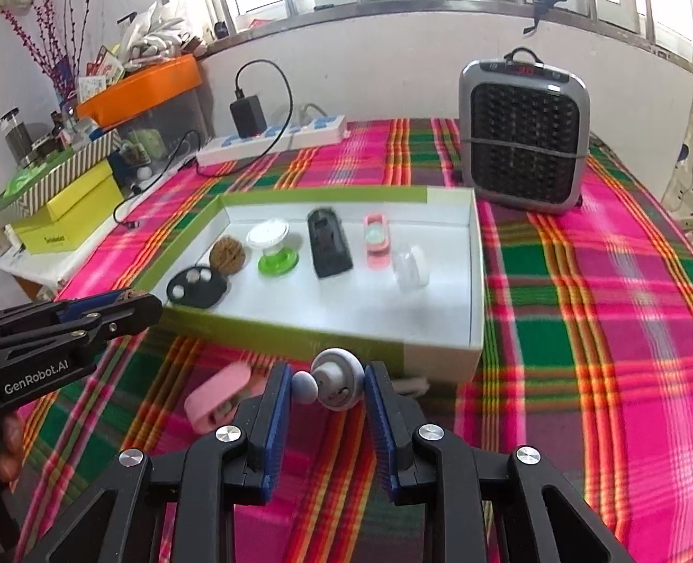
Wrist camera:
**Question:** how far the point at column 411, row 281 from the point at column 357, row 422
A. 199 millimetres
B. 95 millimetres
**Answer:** B

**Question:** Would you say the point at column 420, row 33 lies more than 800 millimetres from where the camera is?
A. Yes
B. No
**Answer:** B

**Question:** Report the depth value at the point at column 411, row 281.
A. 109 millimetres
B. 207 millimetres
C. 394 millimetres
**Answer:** B

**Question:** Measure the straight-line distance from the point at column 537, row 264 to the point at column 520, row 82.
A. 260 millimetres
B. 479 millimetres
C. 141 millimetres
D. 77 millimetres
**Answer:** C

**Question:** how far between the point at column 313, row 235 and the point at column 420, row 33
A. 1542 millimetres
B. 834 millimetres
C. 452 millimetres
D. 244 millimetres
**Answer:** C

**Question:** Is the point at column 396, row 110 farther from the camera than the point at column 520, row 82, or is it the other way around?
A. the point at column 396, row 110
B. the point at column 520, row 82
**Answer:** A

